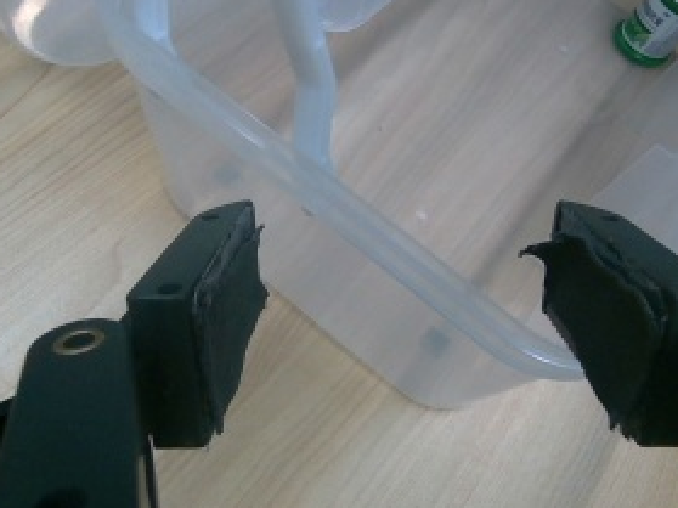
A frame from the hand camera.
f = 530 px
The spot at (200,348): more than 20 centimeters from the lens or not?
nope
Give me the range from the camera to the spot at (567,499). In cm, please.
approximately 21.0 centimeters
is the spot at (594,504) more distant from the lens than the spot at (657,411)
yep
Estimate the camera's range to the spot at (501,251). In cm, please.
approximately 25.2 centimeters
